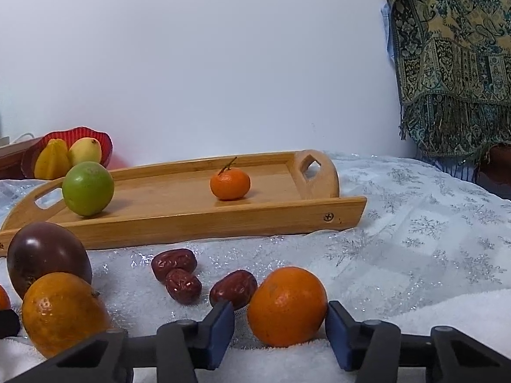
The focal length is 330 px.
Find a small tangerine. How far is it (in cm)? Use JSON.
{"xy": [230, 184], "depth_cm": 31.5}
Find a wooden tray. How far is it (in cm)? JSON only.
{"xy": [176, 230], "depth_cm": 25.0}
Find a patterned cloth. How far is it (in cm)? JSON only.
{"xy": [478, 60], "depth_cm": 61.7}
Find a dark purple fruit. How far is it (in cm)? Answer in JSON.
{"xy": [48, 256], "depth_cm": 16.2}
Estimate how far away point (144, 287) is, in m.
0.206
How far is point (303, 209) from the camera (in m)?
0.251
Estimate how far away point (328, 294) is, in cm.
19.1
